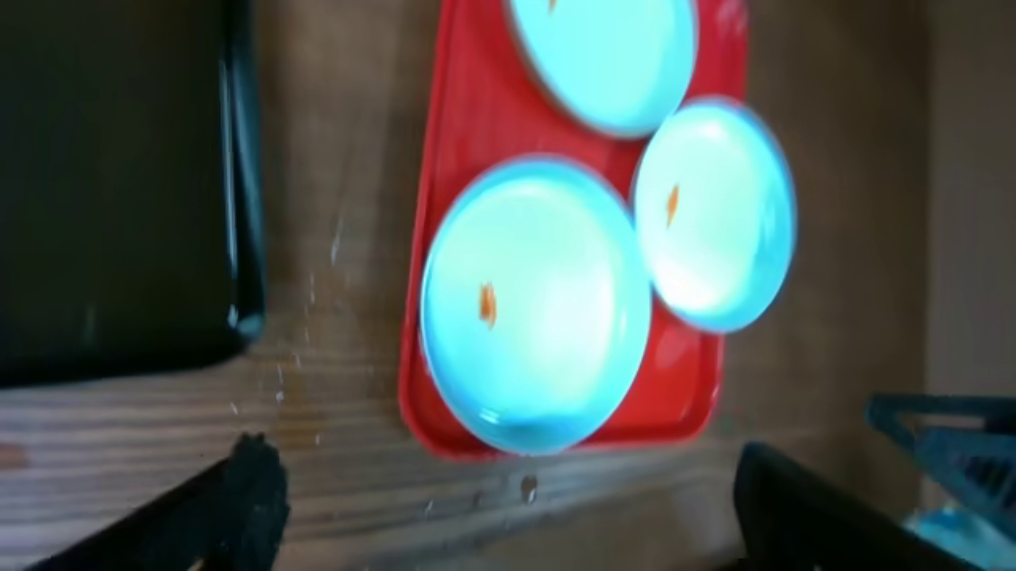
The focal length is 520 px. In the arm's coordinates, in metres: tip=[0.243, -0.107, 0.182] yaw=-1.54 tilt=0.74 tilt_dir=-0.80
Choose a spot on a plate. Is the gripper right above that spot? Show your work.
Plate: at (534, 286)
Going straight down, the gripper lands at: (287, 357)
Gap right in the image ≈ 0.153 m
Gap up in the image ≈ 0.039 m
Image right, in the arm's axes = (cos(yaw), sin(yaw)) = (cos(-1.54), sin(-1.54)) = (0.031, -1.000)
Image up, in the arm's axes = (-sin(yaw), cos(yaw)) = (1.000, 0.031)
Move = gap right × image right + gap up × image up = 0.153 × (0.031, -1.000) + 0.039 × (1.000, 0.031) = (0.044, -0.152) m
Target = tip + move = (0.243, -0.107) + (0.044, -0.152) = (0.287, -0.259) m
Length of the move = √(0.044² + (-0.152)²) = 0.158 m
Lined up (within 0.02 m)? 0.158 ≥ 0.02, so no
